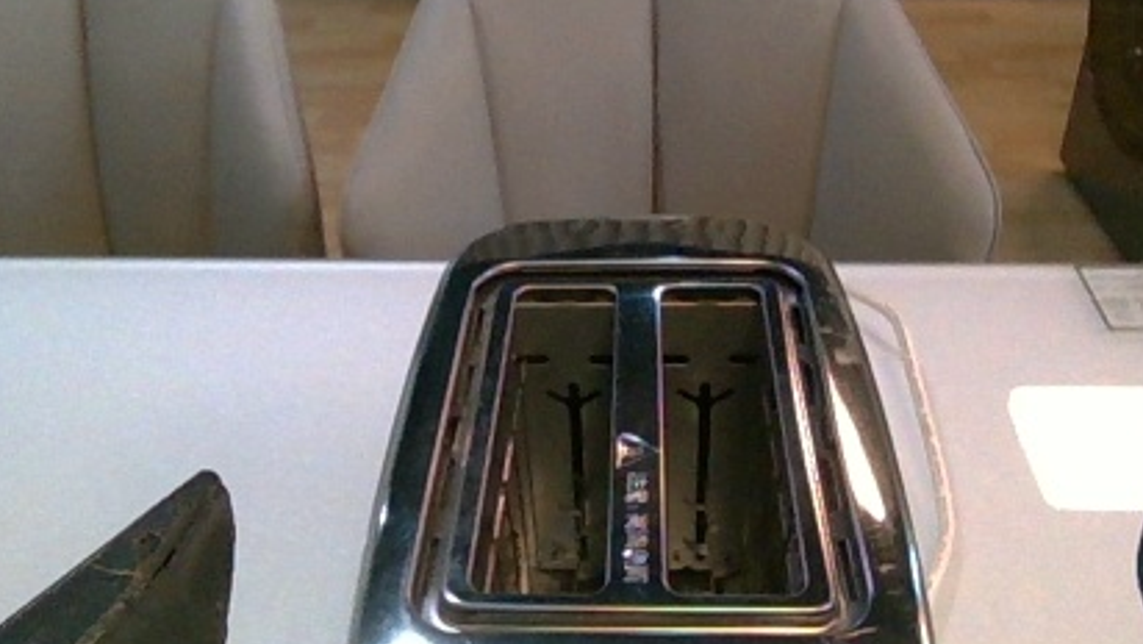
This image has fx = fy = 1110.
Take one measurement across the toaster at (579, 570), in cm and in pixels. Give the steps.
Physical size: about 14.8 cm
Endpoints: (362, 570), (919, 570)
Size in the image = 919 - 362 = 557 px
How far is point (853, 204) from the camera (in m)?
0.88
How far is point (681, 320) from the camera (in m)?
0.41
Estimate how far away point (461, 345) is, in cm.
37.8
